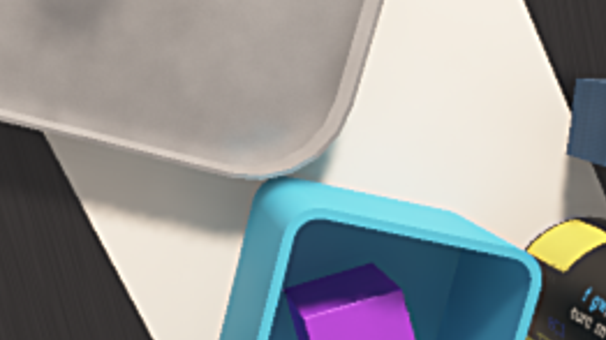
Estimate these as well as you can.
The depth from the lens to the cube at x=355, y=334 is 41.7 cm.
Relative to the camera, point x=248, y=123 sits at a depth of 43.6 cm.
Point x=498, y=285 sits 42.7 cm from the camera.
